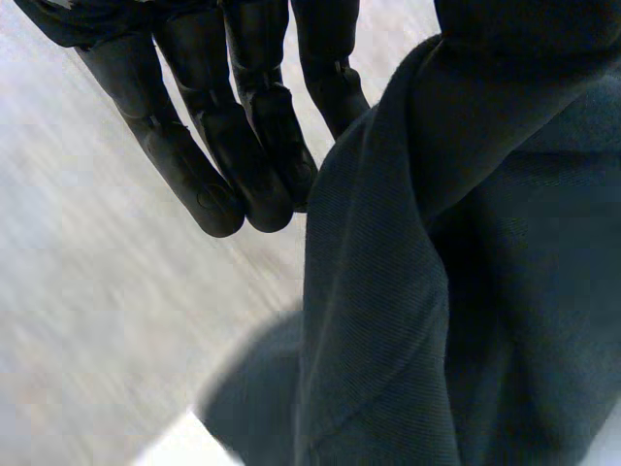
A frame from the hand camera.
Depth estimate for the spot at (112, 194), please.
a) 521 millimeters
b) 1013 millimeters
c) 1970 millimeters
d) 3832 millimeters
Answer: a) 521 millimeters
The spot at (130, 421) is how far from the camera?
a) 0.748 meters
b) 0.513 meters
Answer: b) 0.513 meters
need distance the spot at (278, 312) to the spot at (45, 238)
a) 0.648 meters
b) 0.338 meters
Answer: b) 0.338 meters
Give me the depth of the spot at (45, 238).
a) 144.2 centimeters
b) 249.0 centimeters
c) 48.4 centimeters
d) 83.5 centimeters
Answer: c) 48.4 centimeters
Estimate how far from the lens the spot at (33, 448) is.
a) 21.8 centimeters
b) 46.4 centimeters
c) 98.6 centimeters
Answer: b) 46.4 centimeters
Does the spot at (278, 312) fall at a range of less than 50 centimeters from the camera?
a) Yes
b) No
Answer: b) No
